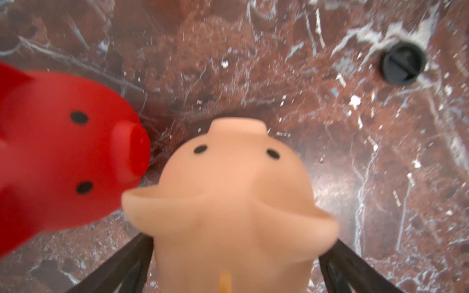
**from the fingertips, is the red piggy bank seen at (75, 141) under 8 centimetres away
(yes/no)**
no

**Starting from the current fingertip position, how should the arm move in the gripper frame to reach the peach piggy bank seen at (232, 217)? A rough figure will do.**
0 centimetres to the left; 3 centimetres up; 1 centimetre back

